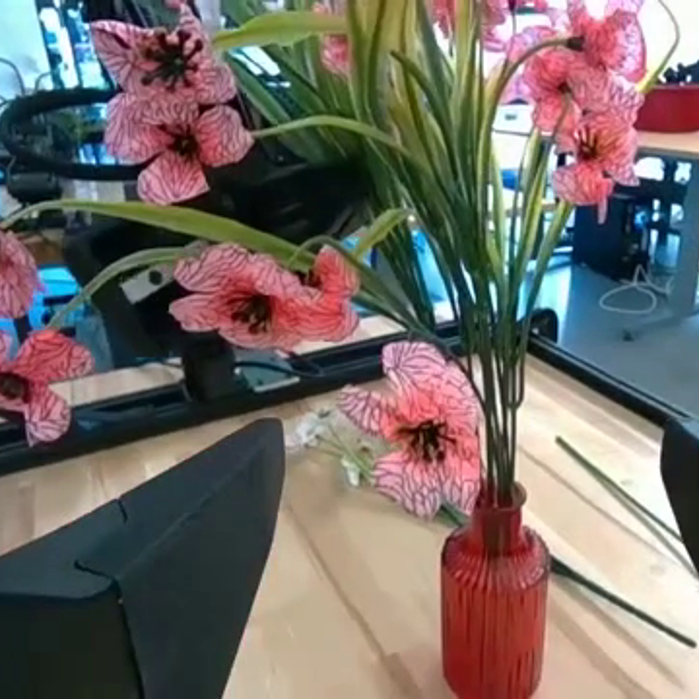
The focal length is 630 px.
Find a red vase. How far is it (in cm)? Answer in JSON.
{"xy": [496, 554], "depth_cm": 31.9}
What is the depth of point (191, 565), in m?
0.071
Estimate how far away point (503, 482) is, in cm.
30.6
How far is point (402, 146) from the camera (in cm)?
23.4
